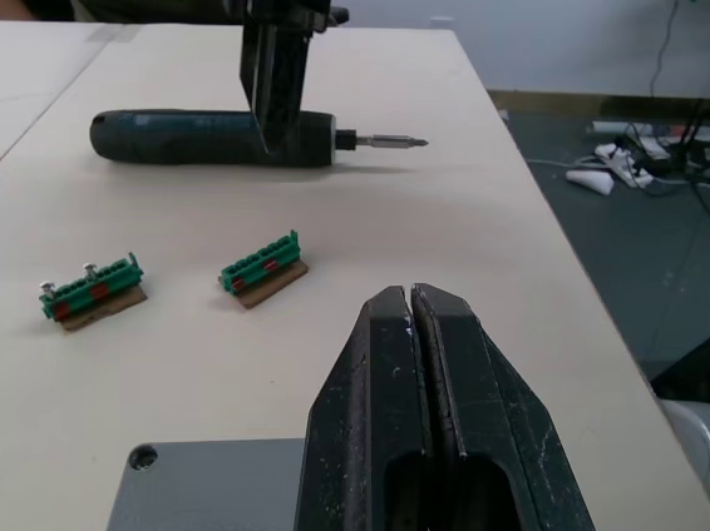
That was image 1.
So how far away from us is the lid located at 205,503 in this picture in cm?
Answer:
13.4
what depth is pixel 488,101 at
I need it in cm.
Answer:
46.2
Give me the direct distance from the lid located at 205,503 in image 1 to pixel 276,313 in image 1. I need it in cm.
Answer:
13.4
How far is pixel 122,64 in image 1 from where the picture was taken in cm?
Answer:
52.4
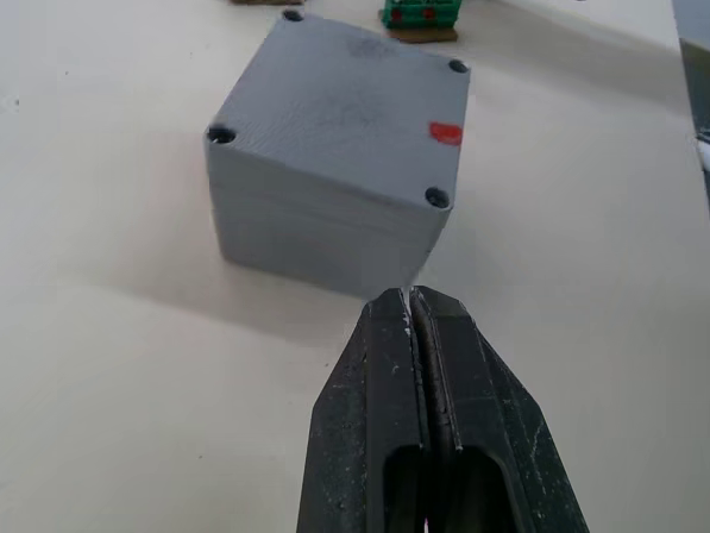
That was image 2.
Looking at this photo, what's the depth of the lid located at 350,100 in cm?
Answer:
14.8
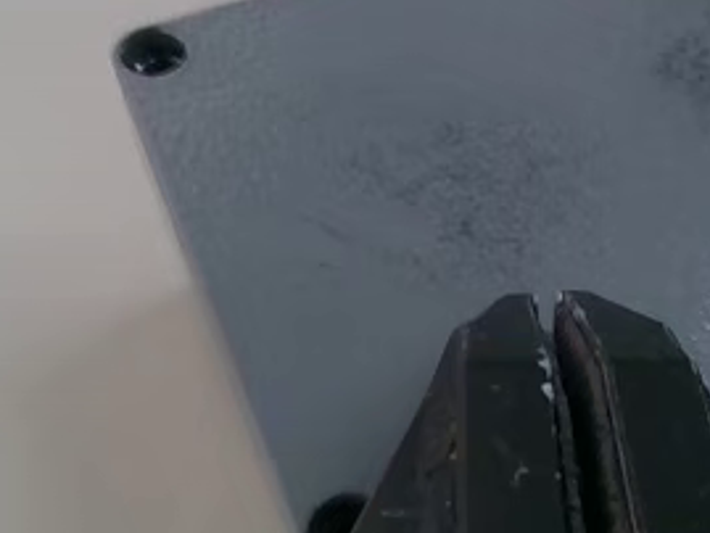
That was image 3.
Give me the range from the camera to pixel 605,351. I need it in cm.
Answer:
7.6
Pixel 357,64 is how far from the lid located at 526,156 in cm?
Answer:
2.3
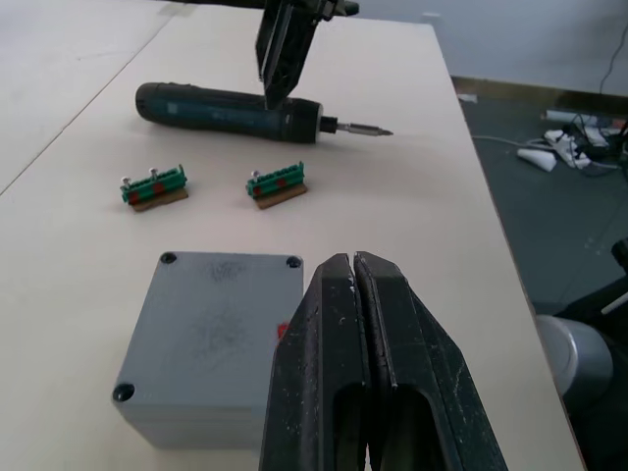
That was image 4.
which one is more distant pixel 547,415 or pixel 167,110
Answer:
pixel 167,110
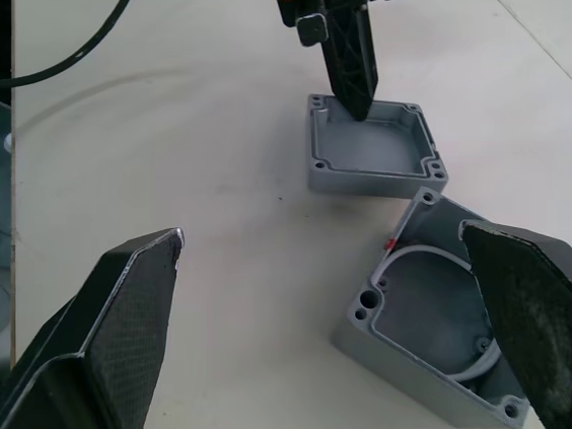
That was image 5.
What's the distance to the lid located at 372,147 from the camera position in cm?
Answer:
23.6
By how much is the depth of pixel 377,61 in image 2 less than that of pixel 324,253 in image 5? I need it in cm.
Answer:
4.2
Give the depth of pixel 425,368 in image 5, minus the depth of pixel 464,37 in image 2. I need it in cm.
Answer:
-15.0
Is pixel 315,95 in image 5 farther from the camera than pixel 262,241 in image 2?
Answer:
Yes
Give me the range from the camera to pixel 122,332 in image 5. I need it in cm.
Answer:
6.6
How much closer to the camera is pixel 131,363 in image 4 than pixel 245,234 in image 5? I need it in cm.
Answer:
5.7
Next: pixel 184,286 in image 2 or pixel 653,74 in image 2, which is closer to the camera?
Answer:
pixel 184,286 in image 2
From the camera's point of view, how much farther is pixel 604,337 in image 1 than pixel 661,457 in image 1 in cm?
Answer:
4.8
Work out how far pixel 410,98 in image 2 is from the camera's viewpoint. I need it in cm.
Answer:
15.4
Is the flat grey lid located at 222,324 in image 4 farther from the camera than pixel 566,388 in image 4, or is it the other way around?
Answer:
pixel 566,388 in image 4
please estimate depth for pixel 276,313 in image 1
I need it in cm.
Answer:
26.2
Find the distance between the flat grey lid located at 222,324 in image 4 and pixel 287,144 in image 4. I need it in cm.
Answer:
22.8
